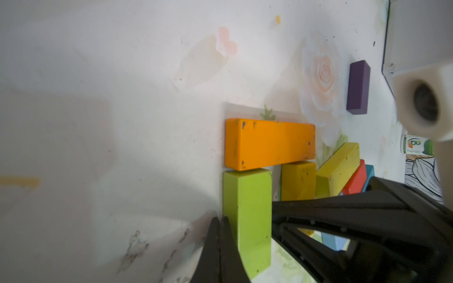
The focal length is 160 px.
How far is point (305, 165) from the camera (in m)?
0.128
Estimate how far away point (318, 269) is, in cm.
10.4
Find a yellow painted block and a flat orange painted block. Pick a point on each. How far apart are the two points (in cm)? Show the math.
Yellow painted block: pixel (297, 181), depth ≈ 12.2 cm
Flat orange painted block: pixel (269, 144), depth ≈ 10.3 cm
Offset across the image ≈ 3.9 cm
Depth offset = 12.2 - 10.3 = 1.9 cm
Straight-line distance = √(offset across the image² + depth offset²) = √(3.9² + 1.9²) = 4.3 cm
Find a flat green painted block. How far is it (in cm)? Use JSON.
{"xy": [247, 220], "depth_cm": 9.2}
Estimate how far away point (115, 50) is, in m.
0.066
